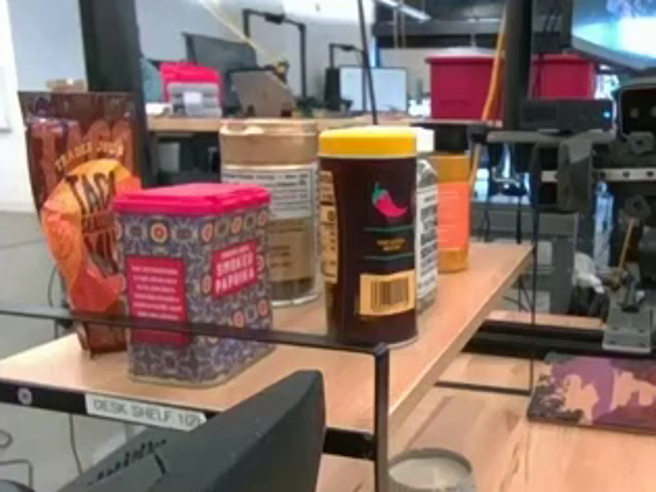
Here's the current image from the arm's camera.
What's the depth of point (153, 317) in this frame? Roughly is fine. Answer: About 1 ft
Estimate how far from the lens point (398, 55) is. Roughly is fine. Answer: About 16 ft
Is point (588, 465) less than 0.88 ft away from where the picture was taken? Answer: No
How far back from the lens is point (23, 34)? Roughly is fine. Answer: About 18 ft
